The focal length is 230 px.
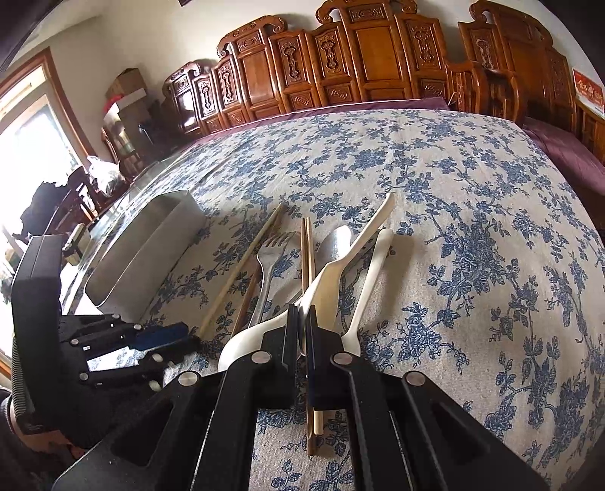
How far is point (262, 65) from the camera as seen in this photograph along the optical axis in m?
1.020

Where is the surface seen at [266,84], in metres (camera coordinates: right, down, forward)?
(-0.203, -1.010, 1.094)

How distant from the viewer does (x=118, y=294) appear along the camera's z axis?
20.2 centimetres

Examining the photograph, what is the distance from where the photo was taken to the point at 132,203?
1.942 feet

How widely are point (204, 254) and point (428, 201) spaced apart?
0.270m

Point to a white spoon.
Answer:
(340,264)

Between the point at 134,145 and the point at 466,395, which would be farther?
the point at 134,145

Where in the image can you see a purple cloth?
[567, 151]

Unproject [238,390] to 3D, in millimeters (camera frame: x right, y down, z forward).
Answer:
(-20, 43, 63)

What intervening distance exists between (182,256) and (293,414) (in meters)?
0.245

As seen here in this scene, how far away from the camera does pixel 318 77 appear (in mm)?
965

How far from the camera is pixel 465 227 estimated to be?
0.604 ft

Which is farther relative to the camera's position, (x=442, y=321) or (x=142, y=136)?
(x=142, y=136)

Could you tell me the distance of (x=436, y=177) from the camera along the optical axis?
0.244 meters

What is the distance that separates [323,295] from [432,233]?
12.8cm

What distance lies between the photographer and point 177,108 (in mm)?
1436

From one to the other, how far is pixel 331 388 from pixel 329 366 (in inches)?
0.40

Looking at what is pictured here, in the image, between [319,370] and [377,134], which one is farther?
[377,134]

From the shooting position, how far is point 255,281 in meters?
0.218
